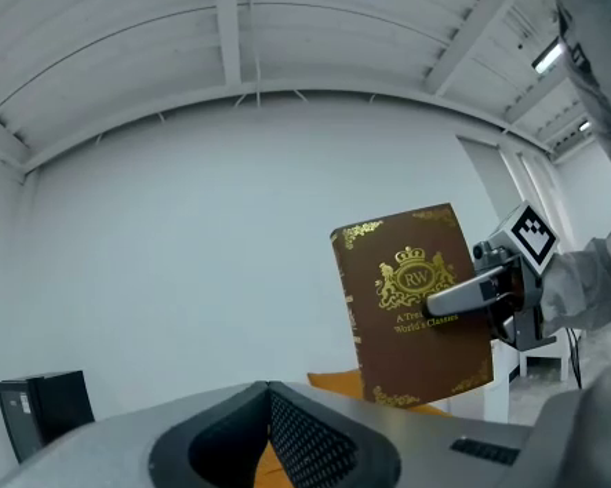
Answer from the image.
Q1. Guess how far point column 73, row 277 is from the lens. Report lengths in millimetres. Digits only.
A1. 818

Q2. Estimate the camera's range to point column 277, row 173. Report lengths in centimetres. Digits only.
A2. 136.3

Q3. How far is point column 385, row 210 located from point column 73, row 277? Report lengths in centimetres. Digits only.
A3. 210.9

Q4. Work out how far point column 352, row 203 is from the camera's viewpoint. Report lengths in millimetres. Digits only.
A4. 1387

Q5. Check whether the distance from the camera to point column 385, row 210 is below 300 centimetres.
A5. yes

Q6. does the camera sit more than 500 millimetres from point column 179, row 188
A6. yes

